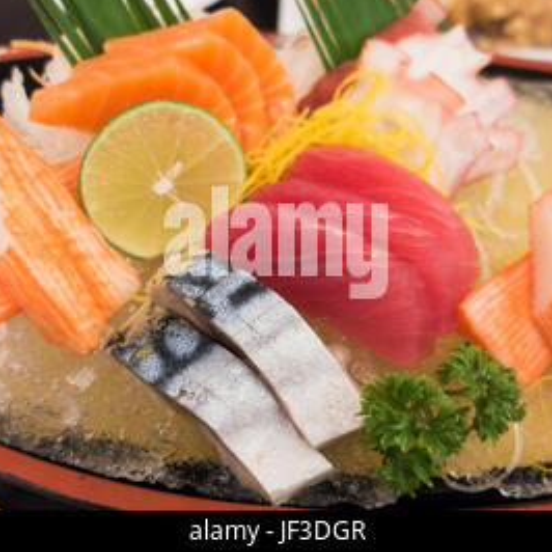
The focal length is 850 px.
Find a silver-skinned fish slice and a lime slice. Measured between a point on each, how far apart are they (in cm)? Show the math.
Silver-skinned fish slice: at (223, 403), depth ≈ 22.8 cm
Lime slice: at (156, 173), depth ≈ 25.6 cm
Gap in the image plane ≈ 6.8 cm
Depth gap = 25.6 − 22.8 = 2.8 cm
Total distance = √(gap in the image plane² + depth gap²) = √(6.8² + 2.8²) = 7.4 cm
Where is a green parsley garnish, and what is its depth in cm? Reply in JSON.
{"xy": [438, 416], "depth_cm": 22.8}
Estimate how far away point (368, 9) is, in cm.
31.4
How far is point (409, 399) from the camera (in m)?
0.227
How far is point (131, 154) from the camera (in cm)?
25.1
